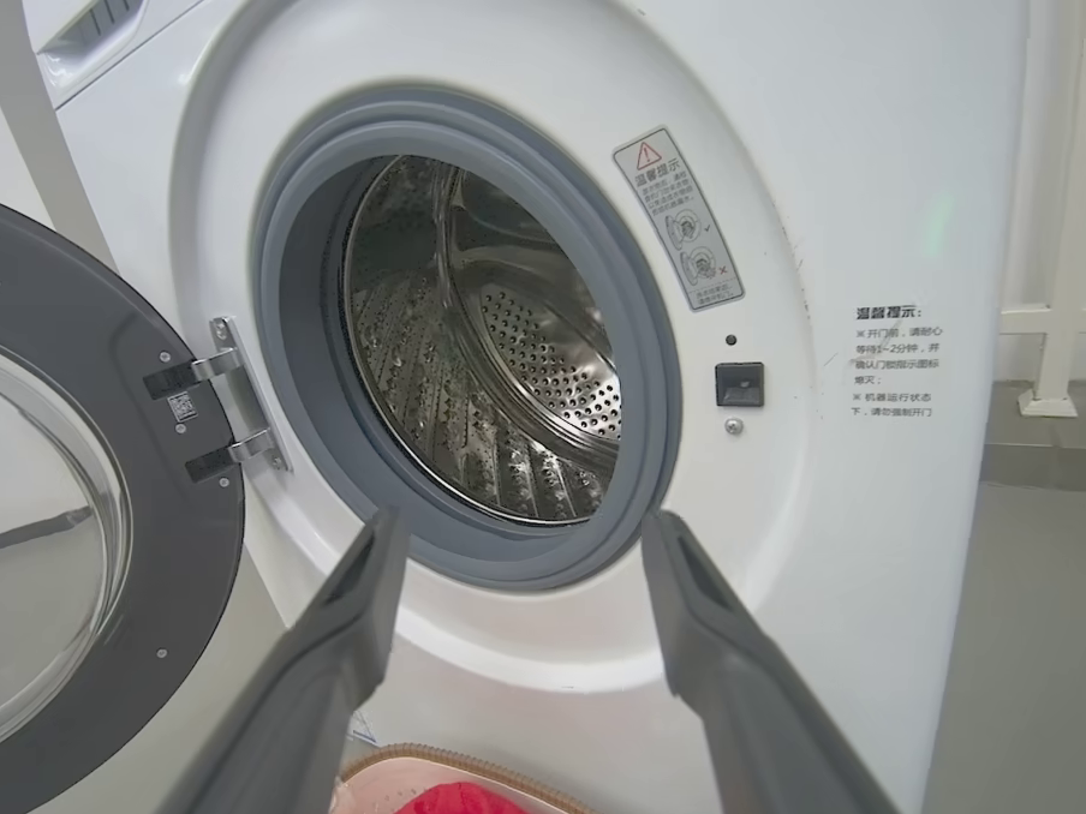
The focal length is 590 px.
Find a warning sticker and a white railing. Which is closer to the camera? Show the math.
Warning sticker: pixel (679, 217), depth ≈ 25.4 cm
White railing: pixel (1072, 313), depth ≈ 75.9 cm
Depths: 25.4 < 75.9
Closer to the camera: warning sticker
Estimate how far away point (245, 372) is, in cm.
45.5
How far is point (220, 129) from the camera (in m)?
0.35
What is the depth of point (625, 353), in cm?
29.0
